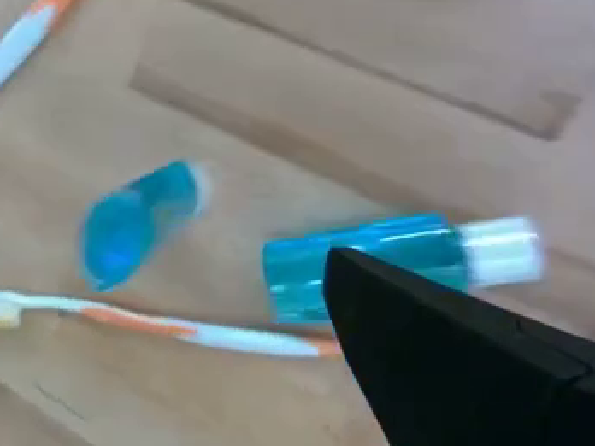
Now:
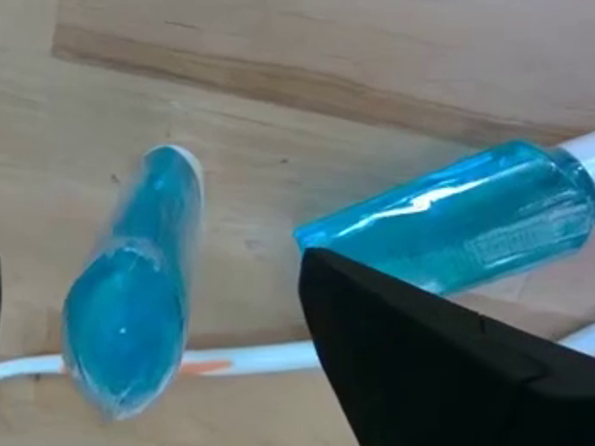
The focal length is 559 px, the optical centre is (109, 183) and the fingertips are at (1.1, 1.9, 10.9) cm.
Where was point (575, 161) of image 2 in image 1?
[464, 238]
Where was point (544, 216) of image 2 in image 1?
[439, 271]
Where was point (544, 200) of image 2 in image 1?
[443, 260]
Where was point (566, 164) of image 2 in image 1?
[459, 239]
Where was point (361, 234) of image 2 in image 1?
[306, 260]
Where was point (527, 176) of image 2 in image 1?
[437, 240]
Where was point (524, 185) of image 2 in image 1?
[433, 245]
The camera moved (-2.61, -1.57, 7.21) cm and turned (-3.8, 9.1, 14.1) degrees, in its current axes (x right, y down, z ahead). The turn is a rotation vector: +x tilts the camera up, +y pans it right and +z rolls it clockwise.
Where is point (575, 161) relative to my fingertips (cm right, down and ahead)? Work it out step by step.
Same point in image 1: (464, 238)
Lens distortion: small
Without the rotation = (464, 238) rotated by (3.8, -9.1, -14.1) degrees = (349, 128)
Shift in x = 349 − 575 = -226 px
Pixels from centre = 349 − 109 = 240 px
Depth = (focal length × move right − pixels from centre × move ahead) / shift = (559 × (-2.61) − 240 × 7.21) / (-226) = (-1458.99 − 1730.4) / (-226) = -3189.39 / (-226) = 14.1 cm
Right of the camera ≈ 11.9 cm
Down from the camera ≈ -0.6 cm
Offset = (right, down, depth) − fingertips = (11.9, -0.6, 14.1) − (1.1, 1.9, 10.9) = (10.8, -2.5, 3.2) cm
Between the fingers? no
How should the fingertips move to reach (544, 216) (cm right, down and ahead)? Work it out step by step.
Same point in image 1: (439, 271)
Lens distortion: small
Without the rotation = (439, 271) rotated by (3.8, -9.1, -14.1) degrees = (334, 163)
Shift in x = 334 − 544 = -210 px
Pixels from centre = 334 − 109 = 225 px
Depth = (focal length × move right − pixels from centre × move ahead) / shift = (559 × (-2.61) − 225 × 7.21) / (-210) = (-1458.99 − 1622.25) / (-210) = -3081.24 / (-210) = 14.7 cm
Right of the camera ≈ 11.6 cm
Down from the camera ≈ 0.9 cm
Offset = (right, down, depth) − fingertips = (11.6, 0.9, 14.7) − (1.1, 1.9, 10.9) = (10.5, -1.0, 3.8) cm
Between the fingers? no
